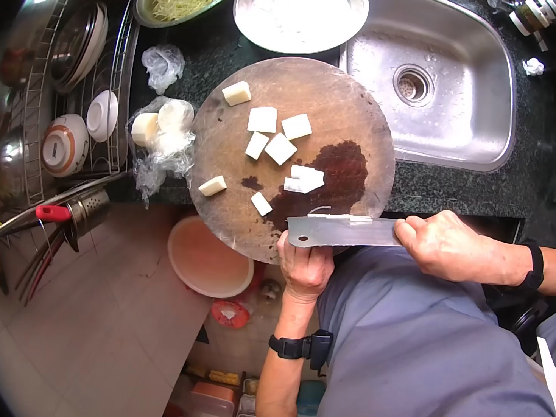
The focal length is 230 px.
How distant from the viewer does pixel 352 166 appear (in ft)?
1.018

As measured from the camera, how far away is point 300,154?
0.317 meters

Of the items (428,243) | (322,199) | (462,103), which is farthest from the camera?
(462,103)

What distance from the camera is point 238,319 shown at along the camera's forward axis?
4.332 feet

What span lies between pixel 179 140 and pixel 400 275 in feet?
1.273

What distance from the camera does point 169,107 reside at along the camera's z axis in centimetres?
31.2

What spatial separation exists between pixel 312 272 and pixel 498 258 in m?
0.243

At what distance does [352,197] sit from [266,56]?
258 mm

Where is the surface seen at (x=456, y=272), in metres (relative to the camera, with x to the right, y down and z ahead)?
(0.197, 0.072, 0.196)

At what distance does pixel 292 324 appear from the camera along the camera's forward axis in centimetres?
33.8

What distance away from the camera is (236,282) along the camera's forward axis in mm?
1085

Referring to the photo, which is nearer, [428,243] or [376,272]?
[428,243]

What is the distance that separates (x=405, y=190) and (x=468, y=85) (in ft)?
1.254

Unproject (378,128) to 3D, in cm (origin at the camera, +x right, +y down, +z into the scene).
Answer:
(13.7, -11.3, 28.9)

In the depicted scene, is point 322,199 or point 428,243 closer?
point 428,243

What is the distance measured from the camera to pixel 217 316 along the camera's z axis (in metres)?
1.327

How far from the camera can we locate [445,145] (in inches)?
17.40

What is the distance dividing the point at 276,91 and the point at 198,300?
47.45 inches

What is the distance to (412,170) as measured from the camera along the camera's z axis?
34.0 cm

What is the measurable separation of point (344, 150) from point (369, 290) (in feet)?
0.701

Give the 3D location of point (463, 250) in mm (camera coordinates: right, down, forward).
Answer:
(202, 45, 193)

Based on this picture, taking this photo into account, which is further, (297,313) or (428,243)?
(297,313)

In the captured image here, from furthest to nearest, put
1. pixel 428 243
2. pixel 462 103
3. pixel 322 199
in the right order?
pixel 462 103 → pixel 322 199 → pixel 428 243
